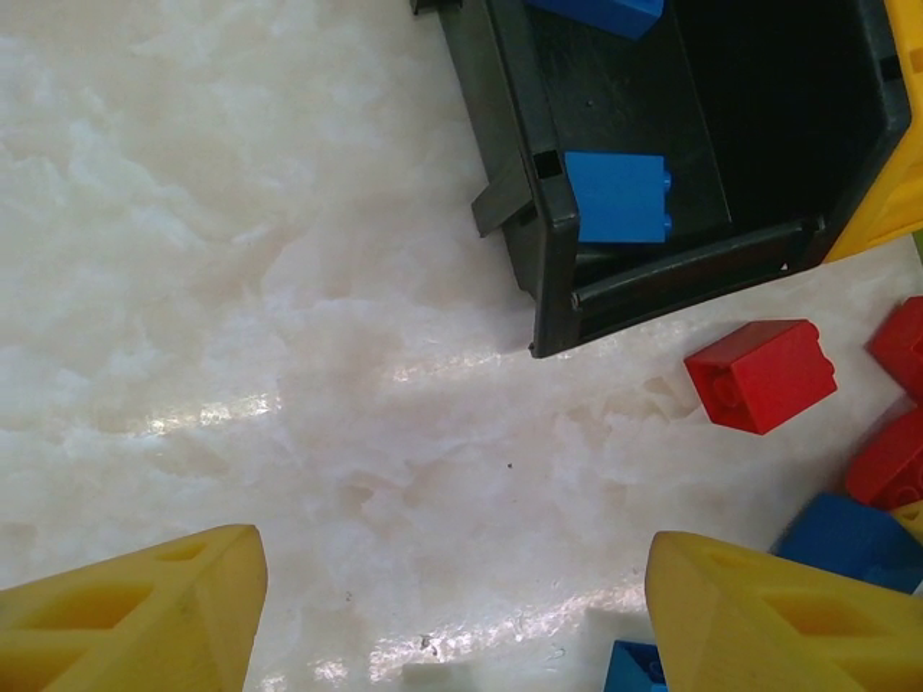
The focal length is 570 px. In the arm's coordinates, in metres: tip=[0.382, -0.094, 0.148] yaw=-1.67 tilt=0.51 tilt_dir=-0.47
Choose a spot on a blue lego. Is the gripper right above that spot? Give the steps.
Blue lego: pixel (841, 537)
Spot straight below the gripper: (389, 443)
Error right in the picture ≈ 0.186 m
Error up in the picture ≈ -0.040 m
Picture right, in the arm's axes = (cos(yaw), sin(yaw)) = (cos(-1.67), sin(-1.67)) = (-0.099, -0.995)
Picture up, in the arm's axes = (-sin(yaw), cos(yaw)) = (0.995, -0.099)
Move = error right * picture right + error up * picture up = 0.186 * (-0.099, -0.995) + (-0.040) * (0.995, -0.099) = (-0.058, -0.181) m
Target = tip + move = (0.382, -0.094) + (-0.058, -0.181) = (0.324, -0.275) m
Length of the move = sqrt((-0.058)^2 + (-0.181)^2) = 0.190 m
Lined up (within 0.02 m)? 0.190 >= 0.02, so no
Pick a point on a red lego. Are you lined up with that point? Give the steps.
Red lego: pixel (767, 371)
Spot straight below the gripper: (389, 443)
Error right in the picture ≈ 0.143 m
Error up in the picture ≈ 0.029 m
Picture right, in the arm's axes = (cos(yaw), sin(yaw)) = (cos(-1.67), sin(-1.67)) = (-0.099, -0.995)
Picture up, in the arm's axes = (-sin(yaw), cos(yaw)) = (0.995, -0.099)
Move = error right * picture right + error up * picture up = 0.143 * (-0.099, -0.995) + 0.029 * (0.995, -0.099) = (0.015, -0.145) m
Target = tip + move = (0.382, -0.094) + (0.015, -0.145) = (0.397, -0.239) m
Length of the move = sqrt(0.015^2 + (-0.145)^2) = 0.146 m
Lined up (within 0.02 m)? 0.146 >= 0.02, so no
